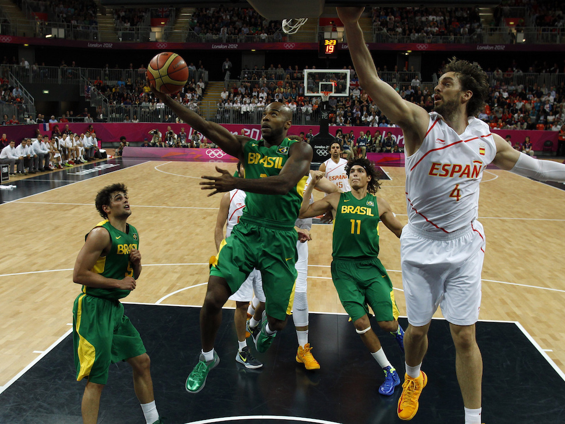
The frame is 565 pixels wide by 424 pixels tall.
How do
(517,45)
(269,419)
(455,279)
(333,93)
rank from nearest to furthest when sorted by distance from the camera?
(455,279)
(269,419)
(333,93)
(517,45)

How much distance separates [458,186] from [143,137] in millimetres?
27607

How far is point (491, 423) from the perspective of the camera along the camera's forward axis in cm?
441

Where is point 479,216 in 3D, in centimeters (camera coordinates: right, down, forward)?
(510, 12, 1387)

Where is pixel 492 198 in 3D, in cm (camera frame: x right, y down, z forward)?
(661, -42, 1682)

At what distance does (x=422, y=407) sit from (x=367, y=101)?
2626 centimetres

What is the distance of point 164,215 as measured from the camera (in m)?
13.2

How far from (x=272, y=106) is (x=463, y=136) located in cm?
149

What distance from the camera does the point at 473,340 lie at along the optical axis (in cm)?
357

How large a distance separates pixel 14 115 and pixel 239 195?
23.2 m

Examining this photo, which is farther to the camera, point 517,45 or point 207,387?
point 517,45

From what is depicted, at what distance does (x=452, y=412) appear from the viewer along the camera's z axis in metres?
4.58

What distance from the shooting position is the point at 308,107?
92.8ft

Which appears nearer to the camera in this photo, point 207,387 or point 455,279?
point 455,279

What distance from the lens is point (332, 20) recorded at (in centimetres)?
3193

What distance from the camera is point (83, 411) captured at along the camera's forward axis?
3.92 m

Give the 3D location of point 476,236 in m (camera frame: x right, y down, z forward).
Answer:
(1.28, 0.16, 3.55)

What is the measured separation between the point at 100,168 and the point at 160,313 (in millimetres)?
16786

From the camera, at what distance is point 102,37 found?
114 feet

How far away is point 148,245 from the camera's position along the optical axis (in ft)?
33.7

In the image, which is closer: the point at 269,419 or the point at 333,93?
the point at 269,419

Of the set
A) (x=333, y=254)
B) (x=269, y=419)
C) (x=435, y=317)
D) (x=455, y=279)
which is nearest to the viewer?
(x=455, y=279)

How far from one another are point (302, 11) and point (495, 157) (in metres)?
1.72
